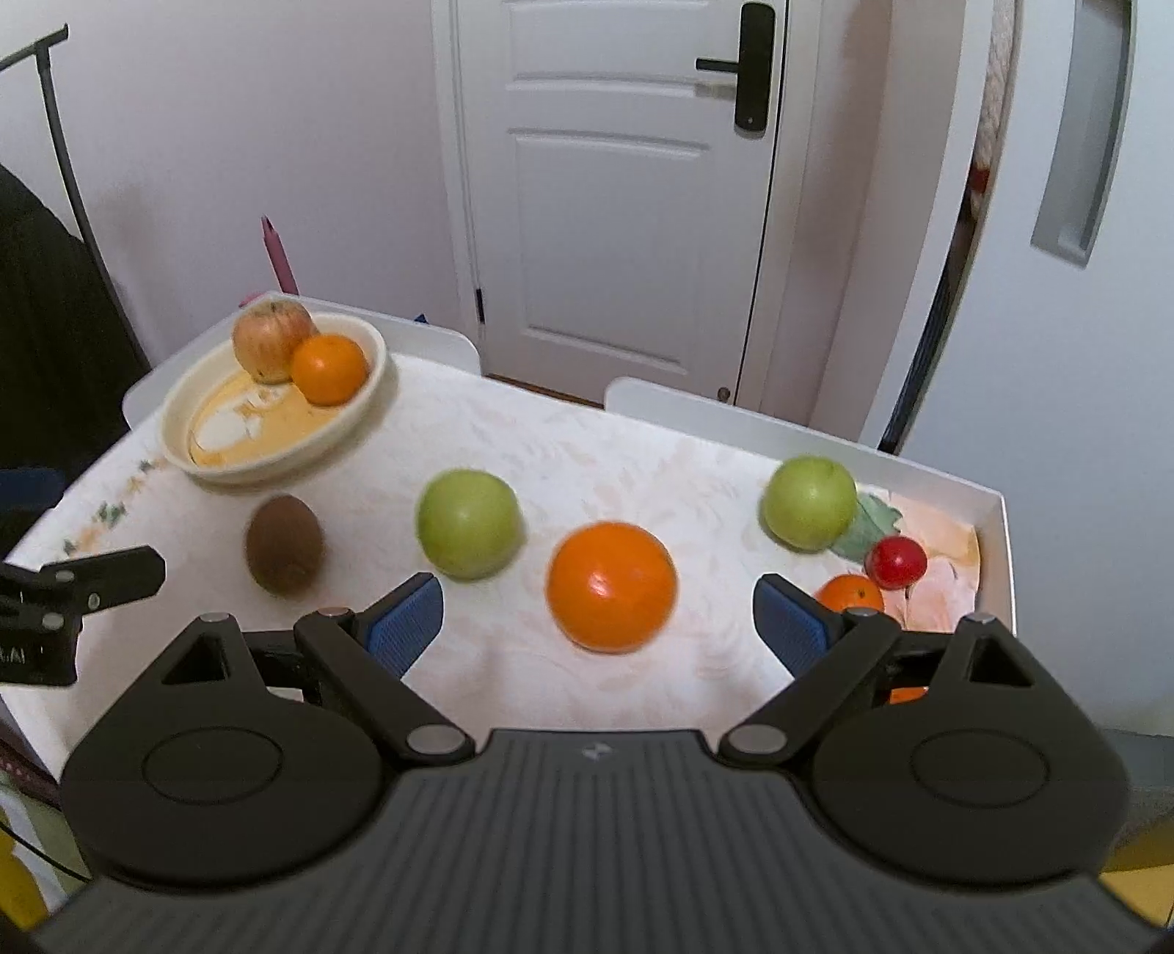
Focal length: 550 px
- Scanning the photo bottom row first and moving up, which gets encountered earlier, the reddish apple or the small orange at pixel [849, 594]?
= the small orange
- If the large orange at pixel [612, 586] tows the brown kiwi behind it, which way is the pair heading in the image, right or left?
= right
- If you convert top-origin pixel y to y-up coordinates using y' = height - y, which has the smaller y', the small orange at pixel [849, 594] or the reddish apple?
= the small orange
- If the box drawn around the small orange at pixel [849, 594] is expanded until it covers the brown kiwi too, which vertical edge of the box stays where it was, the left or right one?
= right
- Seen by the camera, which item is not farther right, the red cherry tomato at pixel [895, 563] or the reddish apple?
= the reddish apple
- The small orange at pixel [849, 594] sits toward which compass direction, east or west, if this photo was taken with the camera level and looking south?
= west
